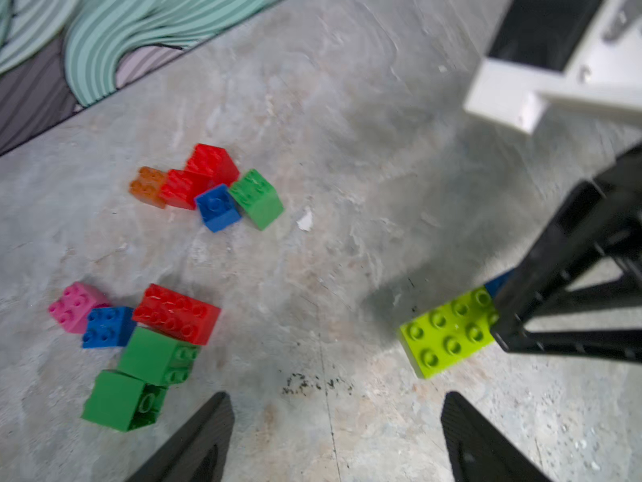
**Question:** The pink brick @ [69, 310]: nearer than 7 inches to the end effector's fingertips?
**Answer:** No

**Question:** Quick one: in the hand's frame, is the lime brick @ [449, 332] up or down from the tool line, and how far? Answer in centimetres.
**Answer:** 3.4 down

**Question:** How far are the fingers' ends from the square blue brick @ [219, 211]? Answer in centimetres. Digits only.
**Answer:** 21.8

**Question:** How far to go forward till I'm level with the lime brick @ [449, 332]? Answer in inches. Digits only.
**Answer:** 2.6

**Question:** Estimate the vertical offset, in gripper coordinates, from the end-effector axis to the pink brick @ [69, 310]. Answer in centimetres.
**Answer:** 6.9 down

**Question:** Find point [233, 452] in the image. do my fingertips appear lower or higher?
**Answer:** Higher

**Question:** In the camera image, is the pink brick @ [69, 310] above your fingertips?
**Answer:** Yes

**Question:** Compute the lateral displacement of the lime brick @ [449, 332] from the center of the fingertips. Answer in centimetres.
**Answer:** 7.1 to the right

